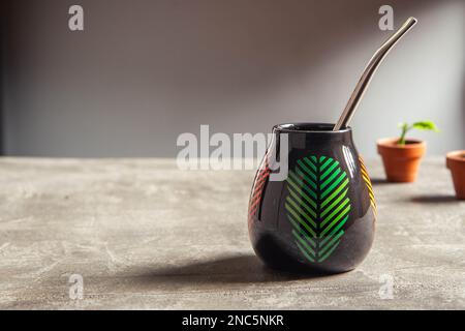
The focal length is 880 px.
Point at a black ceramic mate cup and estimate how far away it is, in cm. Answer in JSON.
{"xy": [312, 201], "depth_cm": 59.2}
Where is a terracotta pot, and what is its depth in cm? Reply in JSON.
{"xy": [401, 158], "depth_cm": 97.7}
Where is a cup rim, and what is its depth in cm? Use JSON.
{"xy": [308, 130], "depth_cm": 61.7}
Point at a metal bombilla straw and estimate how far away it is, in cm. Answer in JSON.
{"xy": [371, 72], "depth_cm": 59.0}
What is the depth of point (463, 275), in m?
0.625
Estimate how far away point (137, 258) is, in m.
0.667
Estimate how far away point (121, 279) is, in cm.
61.4
